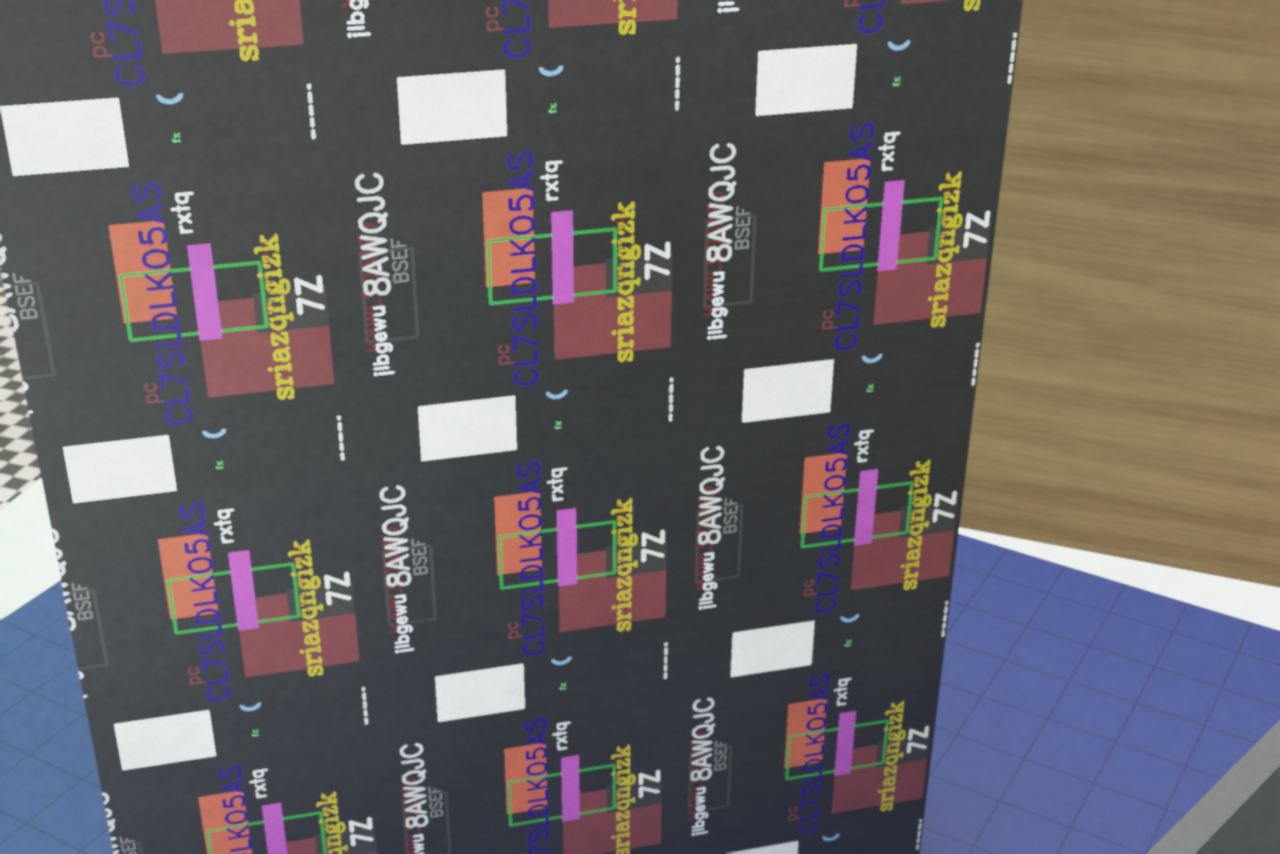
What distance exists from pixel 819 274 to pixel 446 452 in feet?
0.284

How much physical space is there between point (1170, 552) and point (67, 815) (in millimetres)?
601

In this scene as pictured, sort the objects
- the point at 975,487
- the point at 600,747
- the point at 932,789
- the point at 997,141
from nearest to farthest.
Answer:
the point at 997,141, the point at 600,747, the point at 932,789, the point at 975,487

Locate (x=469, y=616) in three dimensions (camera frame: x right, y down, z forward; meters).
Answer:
(-0.038, 0.042, 0.386)

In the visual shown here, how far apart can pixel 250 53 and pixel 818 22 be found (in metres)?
0.108

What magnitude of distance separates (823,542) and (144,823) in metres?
0.166

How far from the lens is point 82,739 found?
52.8 centimetres

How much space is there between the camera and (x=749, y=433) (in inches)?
14.98

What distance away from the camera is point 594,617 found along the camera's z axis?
0.395m

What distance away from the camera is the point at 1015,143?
32.63 inches

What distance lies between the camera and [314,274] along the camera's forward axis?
0.337 m

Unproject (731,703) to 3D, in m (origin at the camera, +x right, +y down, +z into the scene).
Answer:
(0.022, 0.066, 0.418)

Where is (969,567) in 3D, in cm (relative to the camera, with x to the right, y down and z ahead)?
(11.6, 4.9, 61.1)

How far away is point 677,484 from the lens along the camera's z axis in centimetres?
38.2

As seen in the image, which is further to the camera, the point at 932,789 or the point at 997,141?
the point at 932,789

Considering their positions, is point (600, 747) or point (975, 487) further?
point (975, 487)

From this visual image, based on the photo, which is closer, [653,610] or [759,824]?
[653,610]

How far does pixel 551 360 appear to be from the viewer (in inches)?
14.15

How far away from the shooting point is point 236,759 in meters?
0.390

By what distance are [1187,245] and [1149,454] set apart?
11.6 centimetres

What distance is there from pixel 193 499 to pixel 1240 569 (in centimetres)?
67.7

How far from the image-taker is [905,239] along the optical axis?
366 mm

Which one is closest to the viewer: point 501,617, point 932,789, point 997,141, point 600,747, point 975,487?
point 997,141
